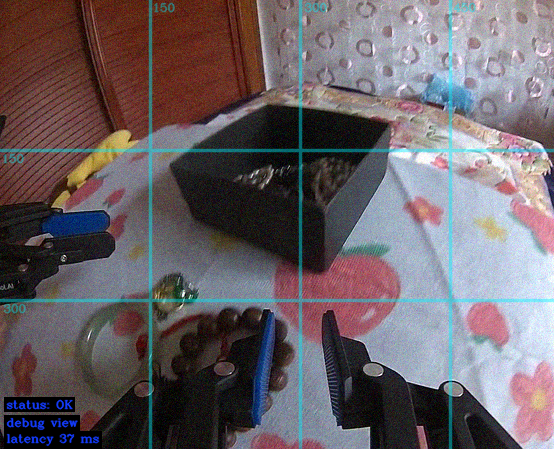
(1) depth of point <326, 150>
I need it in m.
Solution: ~0.241 meters
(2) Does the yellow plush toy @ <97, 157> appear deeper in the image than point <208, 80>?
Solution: no
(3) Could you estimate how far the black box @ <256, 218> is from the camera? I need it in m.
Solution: ~0.162 meters
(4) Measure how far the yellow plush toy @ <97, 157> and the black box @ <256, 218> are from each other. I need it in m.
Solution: ~0.603 meters
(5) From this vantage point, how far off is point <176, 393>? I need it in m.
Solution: ~0.067 meters
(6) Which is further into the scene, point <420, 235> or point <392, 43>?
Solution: point <392, 43>
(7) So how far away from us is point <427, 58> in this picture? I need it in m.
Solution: ~1.363 meters
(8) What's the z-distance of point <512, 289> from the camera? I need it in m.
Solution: ~0.128 meters
